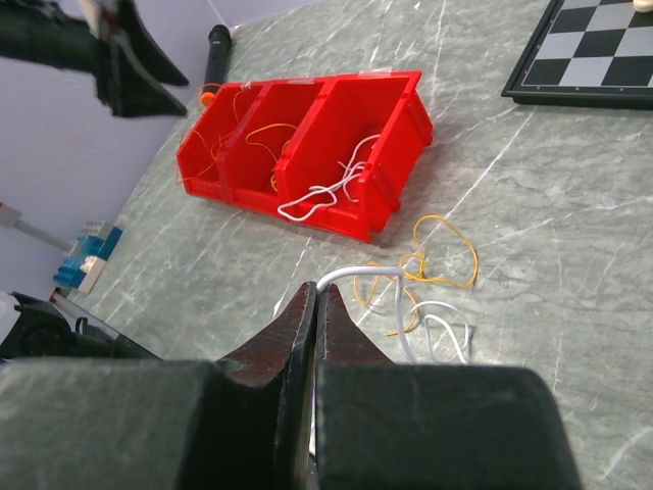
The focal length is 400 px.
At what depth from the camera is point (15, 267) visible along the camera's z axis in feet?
2.334

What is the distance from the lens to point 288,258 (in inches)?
19.41

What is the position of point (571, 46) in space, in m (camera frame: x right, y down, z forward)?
(0.240, -0.199, 0.401)

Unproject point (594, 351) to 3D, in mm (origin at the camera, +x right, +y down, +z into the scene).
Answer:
(189, 79, 289)

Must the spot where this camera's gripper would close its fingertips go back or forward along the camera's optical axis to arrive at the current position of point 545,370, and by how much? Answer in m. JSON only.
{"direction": "forward", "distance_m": 0.151}

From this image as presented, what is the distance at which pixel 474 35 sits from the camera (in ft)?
1.677

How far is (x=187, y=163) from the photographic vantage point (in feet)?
2.012

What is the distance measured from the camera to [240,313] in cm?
49.0

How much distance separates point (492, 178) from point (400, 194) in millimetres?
98

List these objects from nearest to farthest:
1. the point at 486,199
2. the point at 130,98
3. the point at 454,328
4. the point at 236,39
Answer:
the point at 454,328, the point at 486,199, the point at 130,98, the point at 236,39

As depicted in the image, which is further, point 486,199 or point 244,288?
point 244,288

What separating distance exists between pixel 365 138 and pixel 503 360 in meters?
0.314

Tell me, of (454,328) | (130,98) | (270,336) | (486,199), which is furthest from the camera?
(130,98)

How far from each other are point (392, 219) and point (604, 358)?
0.230m

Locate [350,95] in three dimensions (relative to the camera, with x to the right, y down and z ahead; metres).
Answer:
(0.019, -0.180, 0.486)

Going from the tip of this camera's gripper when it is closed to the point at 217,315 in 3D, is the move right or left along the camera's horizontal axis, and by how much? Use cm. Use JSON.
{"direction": "left", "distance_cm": 14.3}

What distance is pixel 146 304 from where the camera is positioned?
60.0cm

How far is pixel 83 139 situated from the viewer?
760 mm

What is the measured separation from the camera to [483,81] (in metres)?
0.468

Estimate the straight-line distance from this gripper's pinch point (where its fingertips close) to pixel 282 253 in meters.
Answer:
0.358

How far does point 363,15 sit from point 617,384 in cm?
64.3

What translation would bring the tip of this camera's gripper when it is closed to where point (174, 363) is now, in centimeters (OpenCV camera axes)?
(-0.8, -0.8, -11.5)

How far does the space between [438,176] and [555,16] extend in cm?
21.4

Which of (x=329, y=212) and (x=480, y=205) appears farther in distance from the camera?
(x=329, y=212)

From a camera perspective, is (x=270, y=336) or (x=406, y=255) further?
(x=406, y=255)

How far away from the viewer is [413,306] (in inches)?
14.83

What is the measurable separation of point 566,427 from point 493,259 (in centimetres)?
14.2
